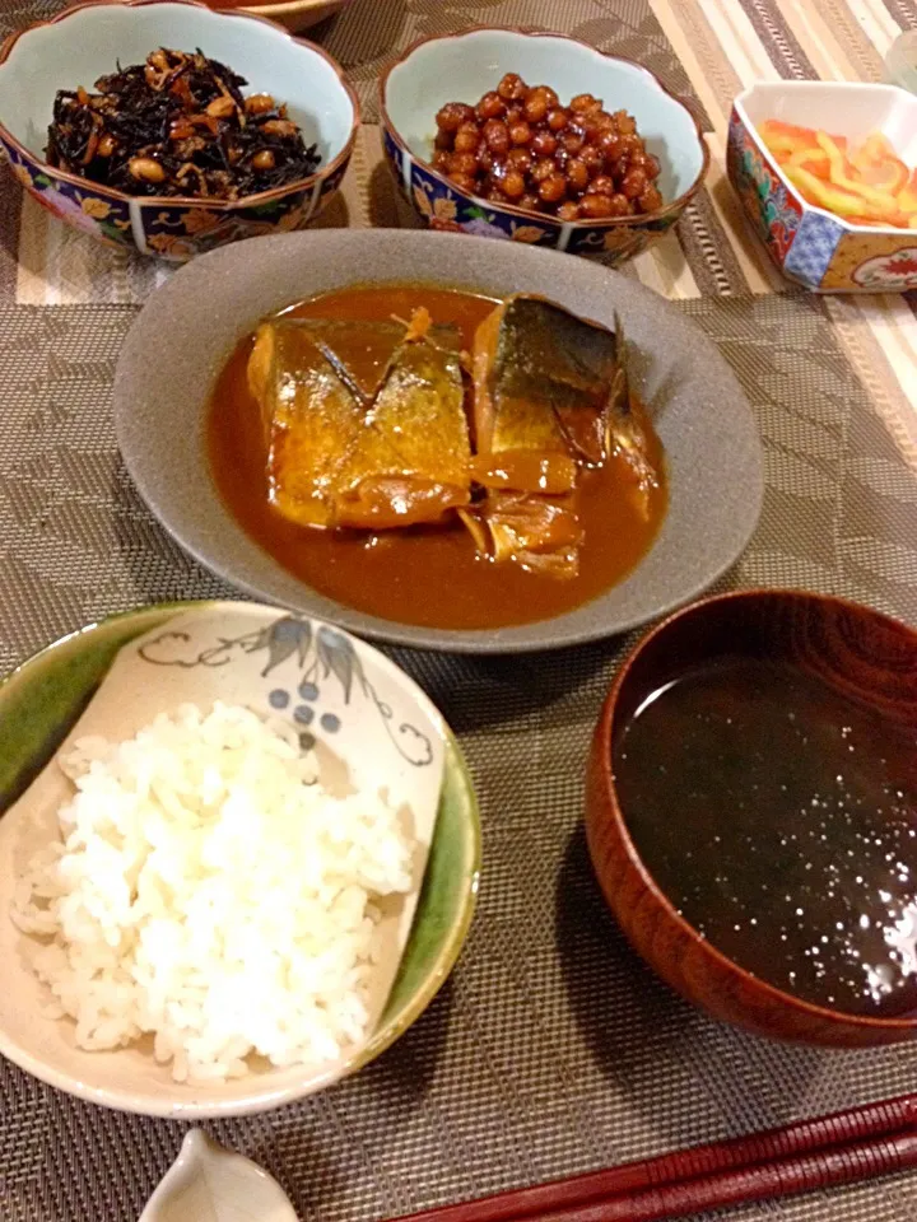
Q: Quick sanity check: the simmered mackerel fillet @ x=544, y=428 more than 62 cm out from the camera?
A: No.
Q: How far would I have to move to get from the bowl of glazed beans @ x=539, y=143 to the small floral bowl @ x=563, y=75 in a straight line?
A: 7.9 cm.
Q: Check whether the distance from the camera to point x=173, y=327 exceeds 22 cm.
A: Yes.
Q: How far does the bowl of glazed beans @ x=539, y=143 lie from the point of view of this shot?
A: 51.2 cm.
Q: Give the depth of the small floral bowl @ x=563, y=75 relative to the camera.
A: 57.2 cm.
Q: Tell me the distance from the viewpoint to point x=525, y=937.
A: 37.1 cm.
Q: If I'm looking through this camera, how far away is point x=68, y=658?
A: 35.0 cm.
